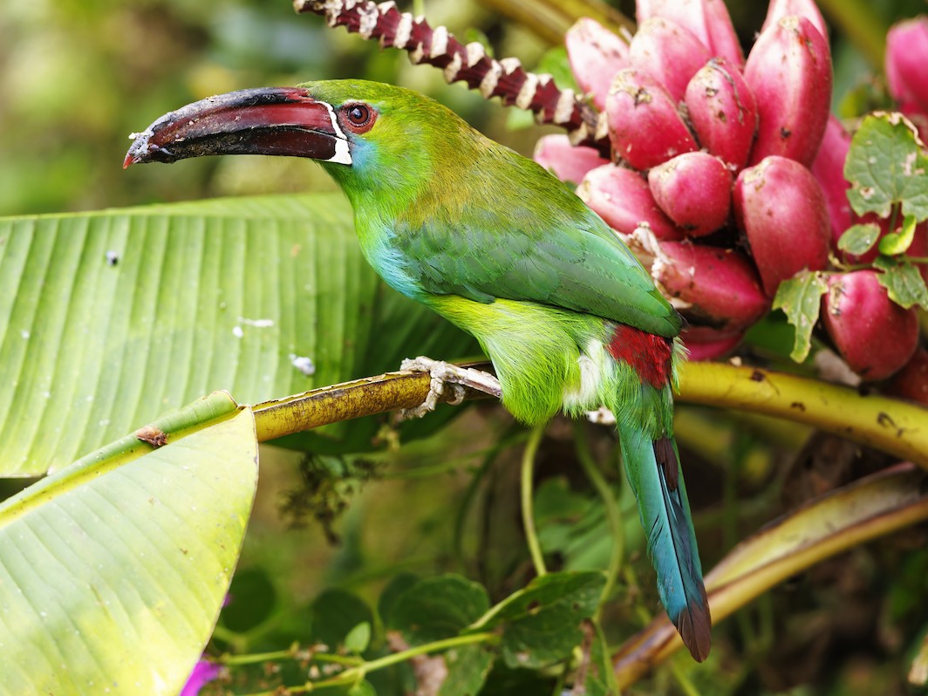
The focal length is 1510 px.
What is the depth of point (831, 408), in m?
0.645
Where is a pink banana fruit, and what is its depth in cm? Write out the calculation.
Position in the image: (790, 89)
Opposite edges: (788, 157), (792, 15)
Apparent size = √((792 − 788)² + (157 − 15)²) = 142 px
True size ≈ 6.1 cm
Distance = focal length × true size ÷ apparent size = 1510 × 6.1 ÷ 142 = 64.9 cm
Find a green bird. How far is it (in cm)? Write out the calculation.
Position in the image: (488, 272)
Opposite edges: (258, 88), (706, 603)
Apparent size = √((706 − 258)² + (603 − 88)²) = 683 px
True size ≈ 29.7 cm
Distance = focal length × true size ÷ apparent size = 1510 × 29.7 ÷ 683 = 65.7 cm
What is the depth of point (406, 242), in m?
0.668
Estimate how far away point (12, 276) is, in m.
0.672
